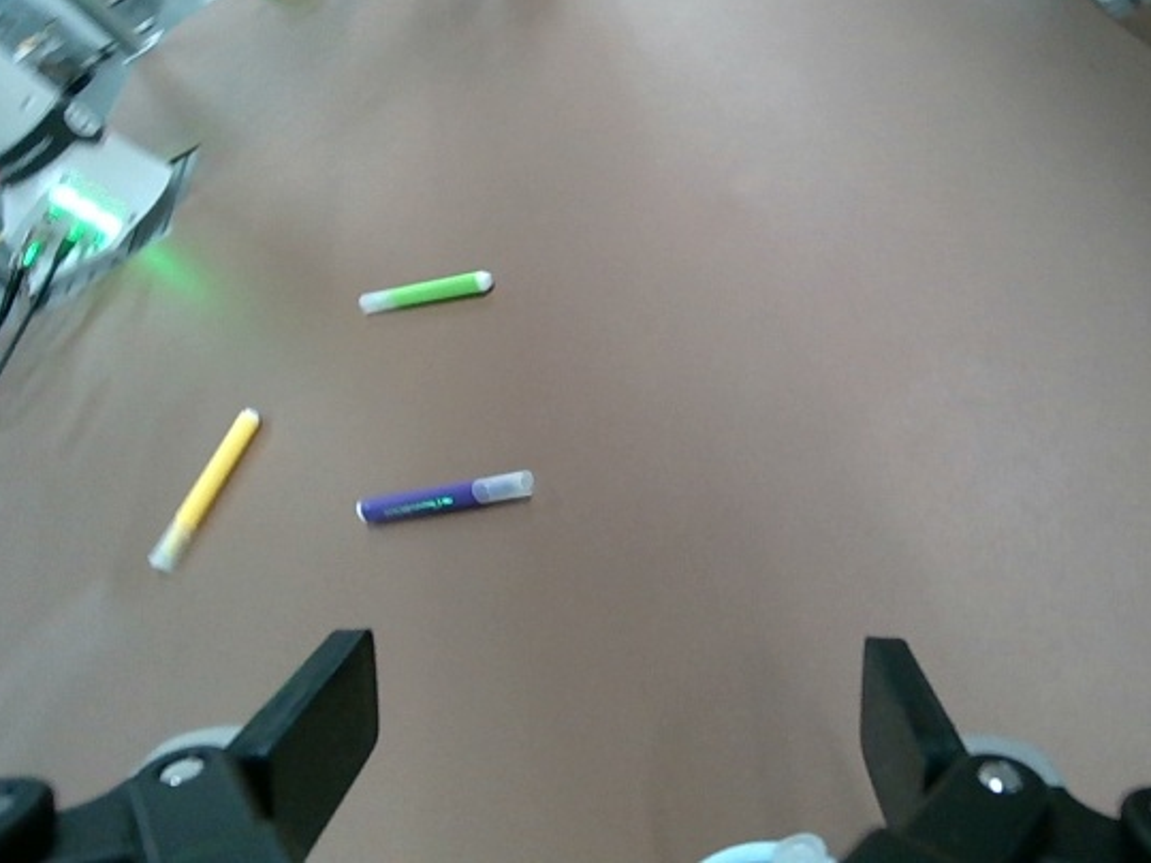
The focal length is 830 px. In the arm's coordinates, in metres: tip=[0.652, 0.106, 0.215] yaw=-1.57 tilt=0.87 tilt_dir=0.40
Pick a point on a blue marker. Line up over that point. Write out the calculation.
Blue marker: pixel (413, 505)
Spot straight below the gripper: (888, 820)
Gap right in the image ~ -0.269 m
Gap up in the image ~ 0.196 m
Image right, in the arm's axes = (cos(yaw), sin(yaw)) = (cos(-1.57), sin(-1.57)) = (0.001, -1.000)
Image up, in the arm's axes = (-sin(yaw), cos(yaw)) = (1.000, 0.001)
Move = gap right * image right + gap up * image up = -0.269 * (0.001, -1.000) + 0.196 * (1.000, 0.001) = (0.196, 0.269) m
Target = tip + move = (0.652, 0.106) + (0.196, 0.269) = (0.848, 0.375) m
Length of the move = sqrt(0.196**2 + 0.269**2) = 0.333 m
Lined up before the move (within 0.02 m)? 0.333 >= 0.02, so no
